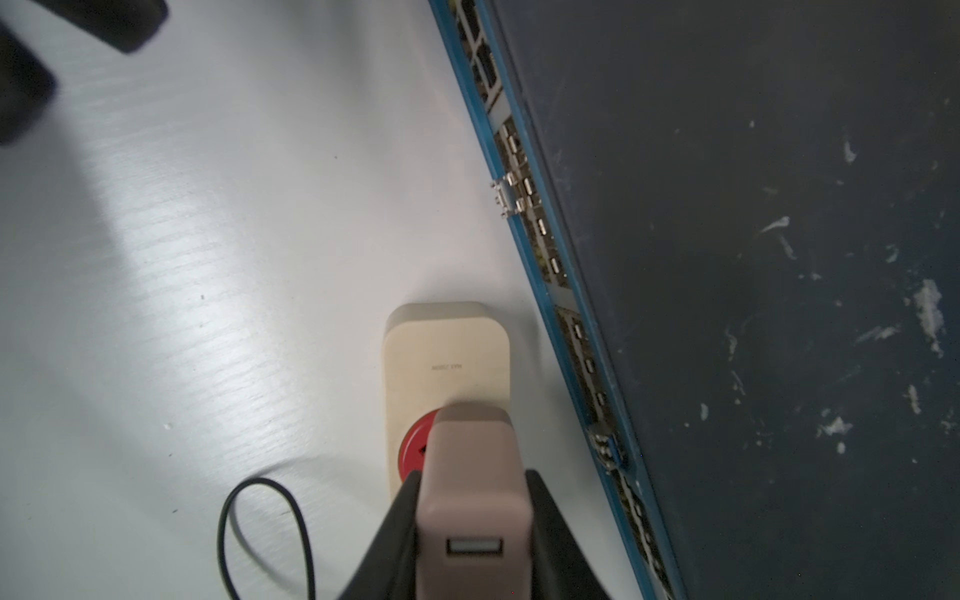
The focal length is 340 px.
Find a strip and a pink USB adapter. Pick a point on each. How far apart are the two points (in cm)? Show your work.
Strip: pixel (443, 352), depth ≈ 11.5 cm
Pink USB adapter: pixel (476, 466), depth ≈ 8.1 cm
Gap in the image plane ≈ 2.3 cm
Depth gap = 11.5 - 8.1 = 3.4 cm
Distance = sqrt(gap in the image plane^2 + depth gap^2) = sqrt(2.3^2 + 3.4^2) = 4.1 cm
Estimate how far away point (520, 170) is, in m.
0.119
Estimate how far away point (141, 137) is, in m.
0.119
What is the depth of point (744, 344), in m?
0.121
